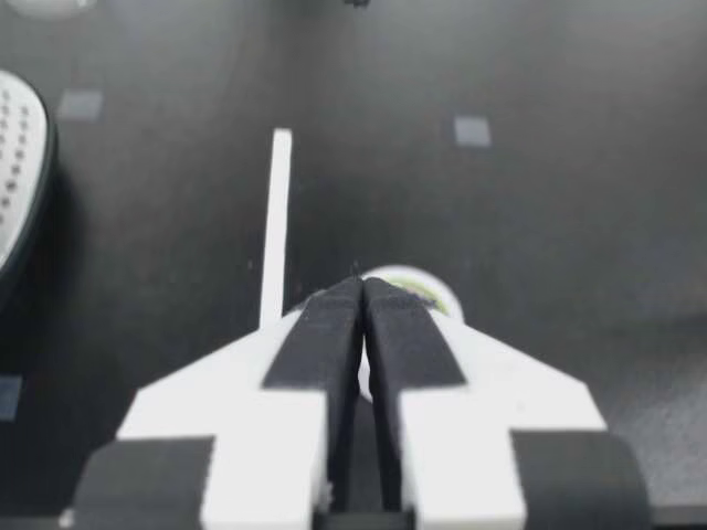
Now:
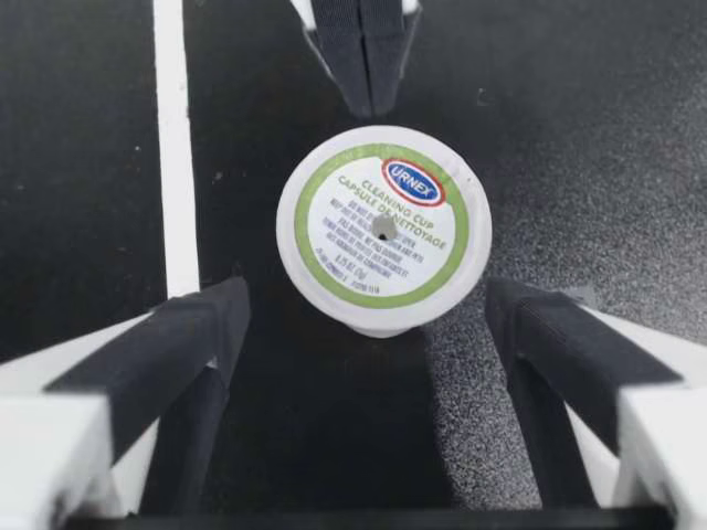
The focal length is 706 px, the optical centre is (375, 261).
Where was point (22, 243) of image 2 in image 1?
[171, 308]
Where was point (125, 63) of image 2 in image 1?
[249, 213]
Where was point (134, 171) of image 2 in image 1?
[246, 276]
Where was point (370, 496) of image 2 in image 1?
[374, 490]
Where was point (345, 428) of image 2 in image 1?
[362, 446]
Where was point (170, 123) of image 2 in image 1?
[272, 251]
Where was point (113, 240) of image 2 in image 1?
[228, 314]
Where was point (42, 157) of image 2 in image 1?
[190, 259]
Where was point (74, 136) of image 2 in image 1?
[212, 250]
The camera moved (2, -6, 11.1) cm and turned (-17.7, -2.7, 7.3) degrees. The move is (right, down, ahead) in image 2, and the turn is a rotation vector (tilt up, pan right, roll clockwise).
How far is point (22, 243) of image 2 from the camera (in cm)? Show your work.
Match in image 1: (171, 308)
Lens distortion: small
Corrected for the turn = (171, 308) rotated by (17.7, 2.7, -7.3) degrees = (196, 112)
Disparity in x = 196 − 22 = 174 px
Pixels from centre = 196 − 375 = -179 px
Depth = (focal length × move right − pixels from centre × move ahead) ÷ disparity = (706 × 2 − (-179) × 11.1) ÷ 174 = (1412 − (-1986.9)) ÷ 174 = 3398.9 ÷ 174 = 19.5 cm
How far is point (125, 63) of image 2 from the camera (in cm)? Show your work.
Match in image 1: (249, 213)
Lens distortion: small
Corrected for the turn = (249, 213) rotated by (17.7, 2.7, -7.3) degrees = (256, -1)
Disparity in x = 256 − 125 = 131 px
Pixels from centre = 256 − 375 = -119 px
Depth = (focal length × move right − pixels from centre × move ahead) ÷ disparity = (706 × 2 − (-119) × 11.1) ÷ 131 = (1412 − (-1320.9)) ÷ 131 = 2732.9 ÷ 131 = 20.9 cm
